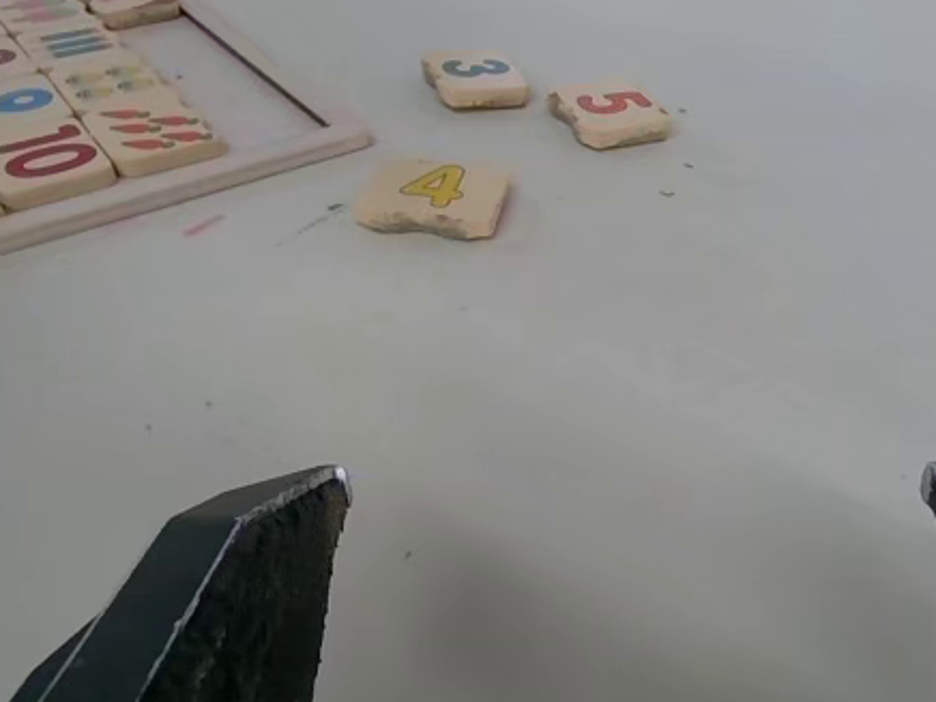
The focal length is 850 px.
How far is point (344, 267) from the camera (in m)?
0.192
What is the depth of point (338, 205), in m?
0.212
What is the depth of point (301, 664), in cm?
8.5
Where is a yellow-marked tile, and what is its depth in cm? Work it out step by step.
Location: (615, 112)
Edges: (563, 120), (663, 109)
Size in pixels = √((663 - 563)² + (120 - 109)²) = 101 px
True size ≈ 2.9 cm
Depth = focal length · true size / size in pixels = 850 · 2.9 / 101 = 24.4 cm
